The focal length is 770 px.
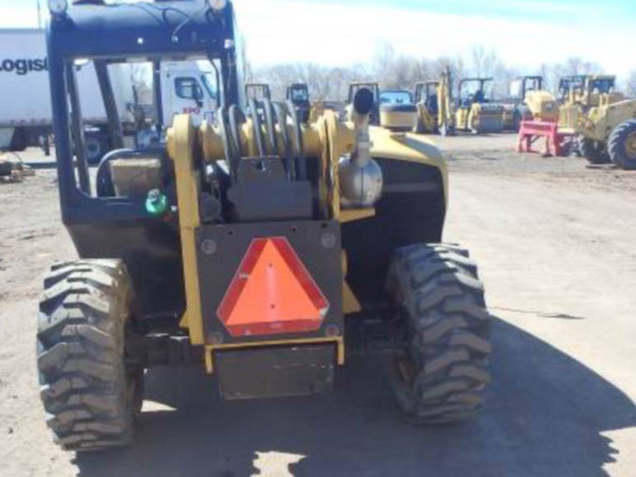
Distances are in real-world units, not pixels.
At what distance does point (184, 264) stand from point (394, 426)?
5.17ft

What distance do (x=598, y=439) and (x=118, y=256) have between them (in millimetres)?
2991

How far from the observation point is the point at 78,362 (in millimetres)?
3859

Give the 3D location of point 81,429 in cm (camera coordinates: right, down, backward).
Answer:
(-123, 99, -397)

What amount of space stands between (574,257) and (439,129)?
31.6 meters

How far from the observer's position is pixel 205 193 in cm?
393

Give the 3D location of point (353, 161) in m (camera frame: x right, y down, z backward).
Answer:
(0.18, -0.39, -3.97)

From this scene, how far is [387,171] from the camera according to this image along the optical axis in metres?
4.83

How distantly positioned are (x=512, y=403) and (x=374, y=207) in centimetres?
151

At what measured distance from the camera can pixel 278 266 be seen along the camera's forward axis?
3831 millimetres

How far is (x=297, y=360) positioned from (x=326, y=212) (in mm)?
770

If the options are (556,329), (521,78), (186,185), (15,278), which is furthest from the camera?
(521,78)

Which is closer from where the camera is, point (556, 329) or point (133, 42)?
point (133, 42)

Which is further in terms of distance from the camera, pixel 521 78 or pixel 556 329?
pixel 521 78

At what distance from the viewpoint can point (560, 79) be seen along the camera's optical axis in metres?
39.6

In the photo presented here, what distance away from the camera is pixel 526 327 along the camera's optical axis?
635 centimetres

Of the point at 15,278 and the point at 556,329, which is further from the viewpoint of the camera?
the point at 15,278

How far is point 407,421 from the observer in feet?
14.6

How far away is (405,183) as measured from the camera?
4886mm

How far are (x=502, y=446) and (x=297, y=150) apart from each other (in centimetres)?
194

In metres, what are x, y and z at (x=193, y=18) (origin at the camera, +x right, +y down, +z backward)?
(-0.76, -1.34, -4.91)

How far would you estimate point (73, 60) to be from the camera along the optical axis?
465cm

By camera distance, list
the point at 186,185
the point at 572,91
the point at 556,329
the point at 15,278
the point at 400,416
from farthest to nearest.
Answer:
the point at 572,91
the point at 15,278
the point at 556,329
the point at 400,416
the point at 186,185
